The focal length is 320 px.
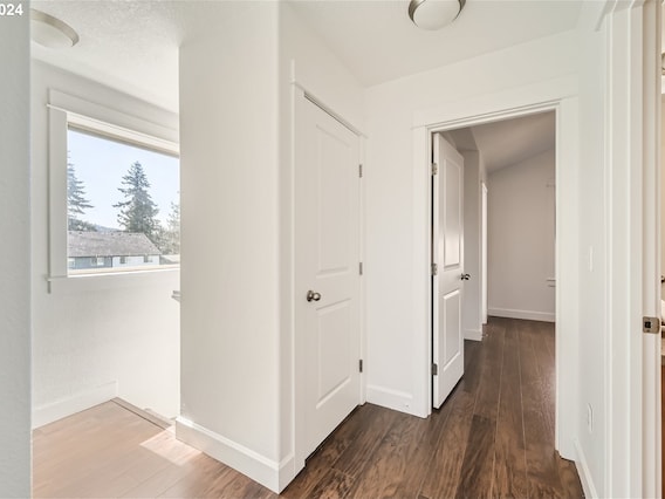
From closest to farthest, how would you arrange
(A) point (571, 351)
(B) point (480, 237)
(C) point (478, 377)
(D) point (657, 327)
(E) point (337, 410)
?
1. (D) point (657, 327)
2. (A) point (571, 351)
3. (E) point (337, 410)
4. (C) point (478, 377)
5. (B) point (480, 237)

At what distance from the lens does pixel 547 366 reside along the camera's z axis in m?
3.02

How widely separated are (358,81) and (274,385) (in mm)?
2079

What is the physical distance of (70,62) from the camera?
7.27ft

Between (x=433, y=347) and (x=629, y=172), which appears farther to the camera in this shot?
(x=433, y=347)

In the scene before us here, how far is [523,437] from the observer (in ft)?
6.30

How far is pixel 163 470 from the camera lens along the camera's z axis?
173 cm

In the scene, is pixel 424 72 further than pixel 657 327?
Yes

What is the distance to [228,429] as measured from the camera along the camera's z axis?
176 centimetres

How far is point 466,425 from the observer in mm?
2066

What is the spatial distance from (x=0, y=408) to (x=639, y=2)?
1990 mm

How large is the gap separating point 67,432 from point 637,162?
3.36 m

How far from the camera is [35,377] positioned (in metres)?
2.24

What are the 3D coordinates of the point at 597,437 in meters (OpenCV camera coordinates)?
(1.14, 0.80, 1.32)

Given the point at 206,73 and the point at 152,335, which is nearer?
the point at 206,73

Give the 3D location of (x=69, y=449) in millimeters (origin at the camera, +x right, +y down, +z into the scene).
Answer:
(-1563, 1191, 1959)

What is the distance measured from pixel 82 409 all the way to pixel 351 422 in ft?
6.55

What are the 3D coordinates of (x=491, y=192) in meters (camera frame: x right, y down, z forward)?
(2.72, -0.97, 5.32)

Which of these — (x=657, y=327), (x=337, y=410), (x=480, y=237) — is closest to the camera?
(x=657, y=327)

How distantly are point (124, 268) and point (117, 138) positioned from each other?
1.08 meters

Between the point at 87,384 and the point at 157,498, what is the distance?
1.39 metres

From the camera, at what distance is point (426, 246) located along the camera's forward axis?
86.5 inches

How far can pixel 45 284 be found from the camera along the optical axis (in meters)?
2.28
